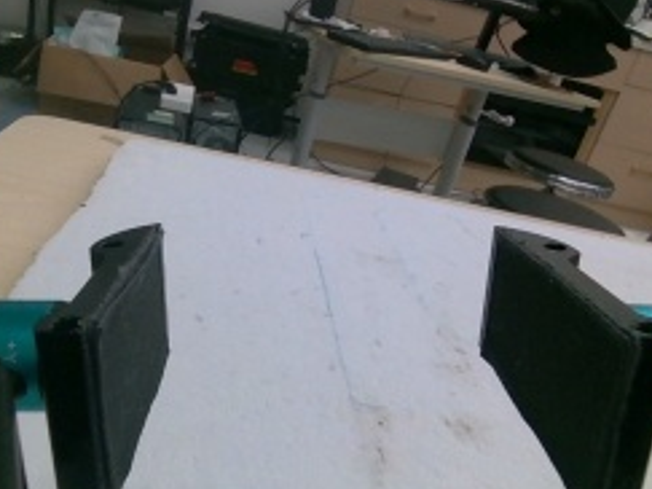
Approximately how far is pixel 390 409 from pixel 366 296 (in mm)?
86

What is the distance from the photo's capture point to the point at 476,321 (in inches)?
12.33

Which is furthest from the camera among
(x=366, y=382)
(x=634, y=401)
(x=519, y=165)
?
(x=519, y=165)

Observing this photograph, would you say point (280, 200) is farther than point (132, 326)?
Yes

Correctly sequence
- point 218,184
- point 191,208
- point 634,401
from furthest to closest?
point 218,184, point 191,208, point 634,401

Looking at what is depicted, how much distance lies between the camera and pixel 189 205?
0.352m

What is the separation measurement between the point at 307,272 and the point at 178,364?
108 mm

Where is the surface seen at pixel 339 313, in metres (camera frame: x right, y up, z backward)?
(0.006, -0.033, -0.284)

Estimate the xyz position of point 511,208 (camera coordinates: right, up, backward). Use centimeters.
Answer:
(40.8, 8.1, -134.2)

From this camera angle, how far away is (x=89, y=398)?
0.069 meters

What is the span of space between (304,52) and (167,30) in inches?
28.06

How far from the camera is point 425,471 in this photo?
8.03 inches

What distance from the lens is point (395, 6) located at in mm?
2511

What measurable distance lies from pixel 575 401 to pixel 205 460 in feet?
0.427

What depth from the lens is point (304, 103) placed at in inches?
76.40

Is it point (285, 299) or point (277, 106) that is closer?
point (285, 299)

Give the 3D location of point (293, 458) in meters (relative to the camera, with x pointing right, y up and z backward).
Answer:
(-0.011, -0.070, -0.192)

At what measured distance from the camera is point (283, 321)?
10.42 inches

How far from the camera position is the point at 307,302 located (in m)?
0.285

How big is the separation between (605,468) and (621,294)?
1.193 ft

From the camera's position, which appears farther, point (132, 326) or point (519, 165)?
point (519, 165)

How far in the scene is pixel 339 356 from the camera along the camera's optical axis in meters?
0.252

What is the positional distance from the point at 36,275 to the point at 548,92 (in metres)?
1.681
